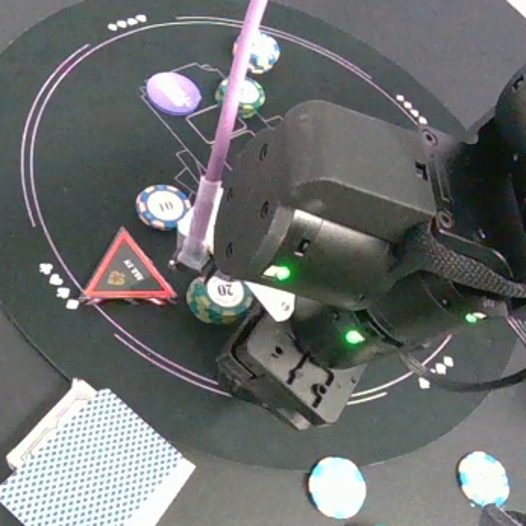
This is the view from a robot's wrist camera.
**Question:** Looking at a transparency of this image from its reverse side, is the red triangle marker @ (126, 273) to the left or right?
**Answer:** right

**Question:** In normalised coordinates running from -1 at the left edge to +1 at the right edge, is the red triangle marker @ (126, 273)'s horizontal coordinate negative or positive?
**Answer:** negative

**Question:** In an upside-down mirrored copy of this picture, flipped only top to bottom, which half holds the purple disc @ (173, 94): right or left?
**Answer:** left

